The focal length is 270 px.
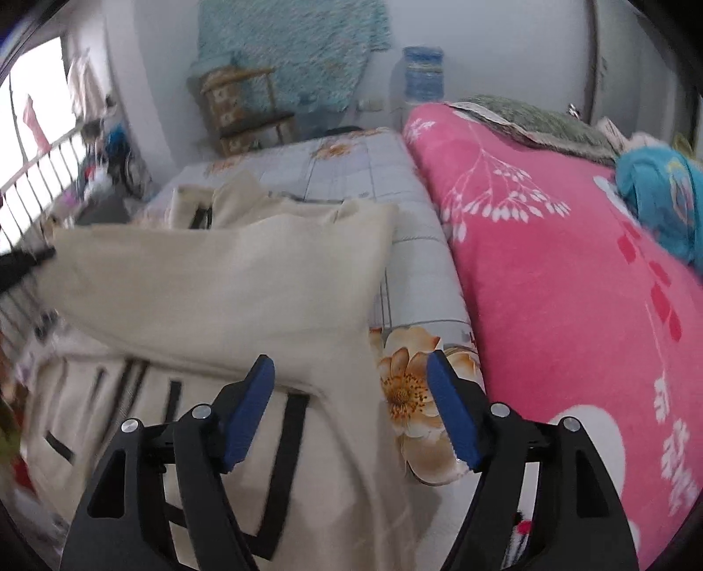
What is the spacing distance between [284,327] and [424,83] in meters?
1.757

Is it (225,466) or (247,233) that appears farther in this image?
(247,233)

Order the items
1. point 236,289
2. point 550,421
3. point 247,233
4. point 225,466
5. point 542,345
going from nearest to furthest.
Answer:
point 225,466, point 550,421, point 542,345, point 236,289, point 247,233

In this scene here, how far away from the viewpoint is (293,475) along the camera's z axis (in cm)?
14.0

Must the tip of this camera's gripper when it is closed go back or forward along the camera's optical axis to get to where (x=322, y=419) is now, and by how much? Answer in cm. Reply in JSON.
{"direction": "forward", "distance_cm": 3.5}

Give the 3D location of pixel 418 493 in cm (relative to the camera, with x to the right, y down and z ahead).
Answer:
(4.0, 11.5, 11.8)

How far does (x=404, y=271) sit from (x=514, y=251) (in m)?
0.108

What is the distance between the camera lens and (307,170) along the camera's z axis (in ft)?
1.451

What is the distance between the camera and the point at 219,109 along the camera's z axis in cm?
135.9

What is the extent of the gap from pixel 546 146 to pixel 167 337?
69.5 cm

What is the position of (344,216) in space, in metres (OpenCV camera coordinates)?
(-0.004, -0.083, 0.298)

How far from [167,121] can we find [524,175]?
1861mm

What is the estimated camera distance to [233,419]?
7.1cm

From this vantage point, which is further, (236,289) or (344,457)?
(236,289)

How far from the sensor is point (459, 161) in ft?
1.137

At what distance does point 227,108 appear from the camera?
137.7 centimetres

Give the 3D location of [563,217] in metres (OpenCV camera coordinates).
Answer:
(0.259, -0.088, 0.240)

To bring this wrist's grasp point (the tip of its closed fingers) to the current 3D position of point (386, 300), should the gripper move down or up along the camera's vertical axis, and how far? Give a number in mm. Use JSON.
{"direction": "up", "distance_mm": 29}

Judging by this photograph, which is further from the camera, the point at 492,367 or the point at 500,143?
the point at 500,143

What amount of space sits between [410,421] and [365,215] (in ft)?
0.692

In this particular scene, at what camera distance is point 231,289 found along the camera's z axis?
0.759 feet

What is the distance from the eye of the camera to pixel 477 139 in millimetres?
388

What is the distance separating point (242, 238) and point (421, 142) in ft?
1.323

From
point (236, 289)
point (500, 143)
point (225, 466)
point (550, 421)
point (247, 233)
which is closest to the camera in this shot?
point (225, 466)

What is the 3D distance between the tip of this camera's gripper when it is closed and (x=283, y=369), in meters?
0.061

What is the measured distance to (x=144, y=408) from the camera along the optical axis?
0.562 ft

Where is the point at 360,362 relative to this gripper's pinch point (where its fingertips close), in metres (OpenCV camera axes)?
(0.006, 0.008, 0.032)
